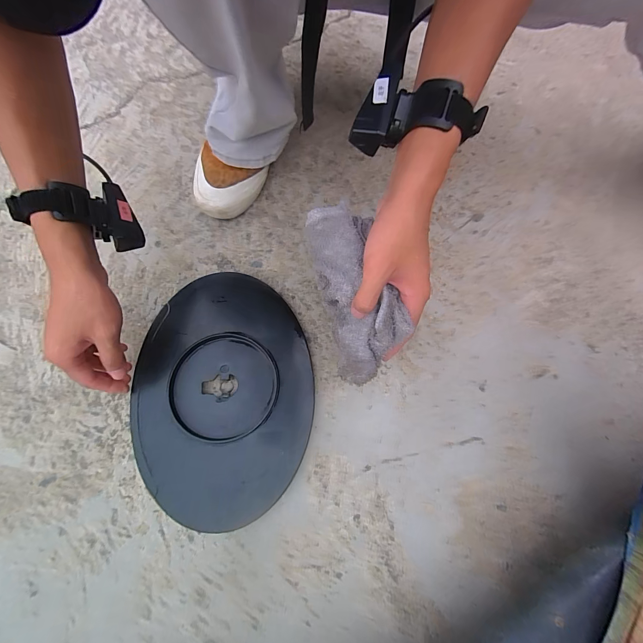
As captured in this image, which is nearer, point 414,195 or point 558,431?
point 414,195

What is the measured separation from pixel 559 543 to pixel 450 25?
51.7cm

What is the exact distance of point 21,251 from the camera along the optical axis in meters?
0.455

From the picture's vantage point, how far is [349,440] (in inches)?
14.92

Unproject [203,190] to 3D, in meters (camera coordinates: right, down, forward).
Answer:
(-0.175, -0.194, 0.446)

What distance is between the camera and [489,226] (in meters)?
0.471

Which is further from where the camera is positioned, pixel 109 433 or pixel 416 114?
pixel 109 433

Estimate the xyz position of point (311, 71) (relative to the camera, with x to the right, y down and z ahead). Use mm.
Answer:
(-13, -328, 393)

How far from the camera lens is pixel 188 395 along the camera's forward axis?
37.3 centimetres

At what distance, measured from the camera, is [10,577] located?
0.334 meters

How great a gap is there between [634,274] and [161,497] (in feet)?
2.272

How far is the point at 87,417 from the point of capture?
38.5cm

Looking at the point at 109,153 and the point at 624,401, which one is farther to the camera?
the point at 109,153

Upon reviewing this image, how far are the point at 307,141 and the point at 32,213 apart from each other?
404 millimetres

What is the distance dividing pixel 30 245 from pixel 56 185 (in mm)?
276

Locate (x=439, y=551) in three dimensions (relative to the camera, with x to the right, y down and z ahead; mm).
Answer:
(133, 259, 343)

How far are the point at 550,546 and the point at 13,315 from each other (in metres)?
0.743

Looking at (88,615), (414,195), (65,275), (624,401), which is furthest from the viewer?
(624,401)

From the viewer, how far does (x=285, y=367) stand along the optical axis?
39.4 centimetres

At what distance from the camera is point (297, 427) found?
36.9 cm

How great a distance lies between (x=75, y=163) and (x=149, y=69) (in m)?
0.419

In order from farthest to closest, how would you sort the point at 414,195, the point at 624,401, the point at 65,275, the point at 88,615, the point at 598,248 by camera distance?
the point at 598,248 > the point at 624,401 > the point at 88,615 > the point at 65,275 > the point at 414,195

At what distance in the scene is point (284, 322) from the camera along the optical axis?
41.2cm
